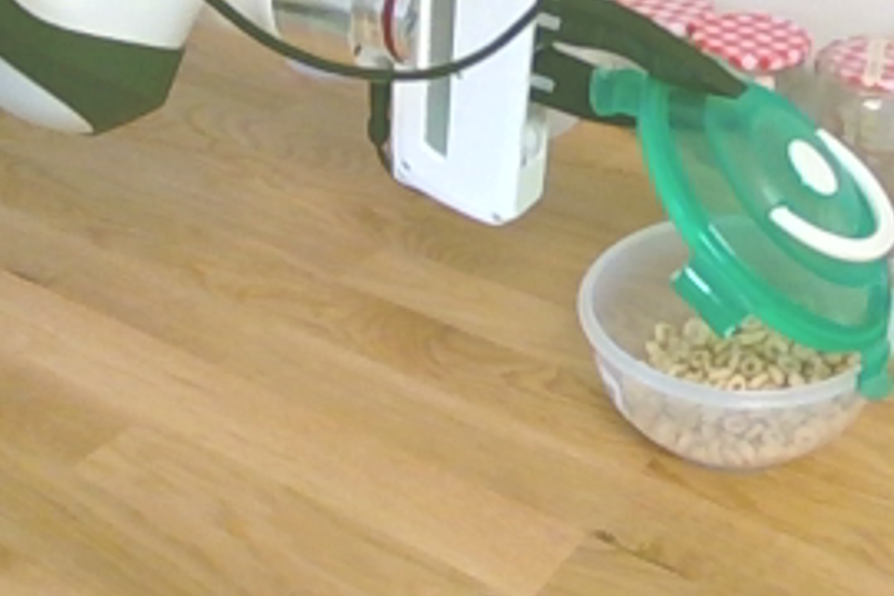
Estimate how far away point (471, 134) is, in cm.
63.3
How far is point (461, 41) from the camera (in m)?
0.61
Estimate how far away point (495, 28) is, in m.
0.60
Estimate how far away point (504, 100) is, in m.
0.62
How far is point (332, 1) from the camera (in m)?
0.60
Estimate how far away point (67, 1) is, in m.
0.52
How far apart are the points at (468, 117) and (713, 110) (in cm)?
12.5
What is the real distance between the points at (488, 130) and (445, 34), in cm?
5.1
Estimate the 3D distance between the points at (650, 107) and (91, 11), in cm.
24.3
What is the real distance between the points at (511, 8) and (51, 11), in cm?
19.4
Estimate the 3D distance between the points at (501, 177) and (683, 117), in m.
0.10
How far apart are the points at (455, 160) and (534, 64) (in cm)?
7.2
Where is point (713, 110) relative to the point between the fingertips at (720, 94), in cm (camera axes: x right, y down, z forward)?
-0.3, 0.8, -0.2
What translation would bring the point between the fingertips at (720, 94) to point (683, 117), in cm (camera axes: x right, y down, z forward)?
-1.6, 1.0, 0.1
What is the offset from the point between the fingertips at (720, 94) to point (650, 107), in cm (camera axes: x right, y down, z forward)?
-3.1, 0.6, 0.6
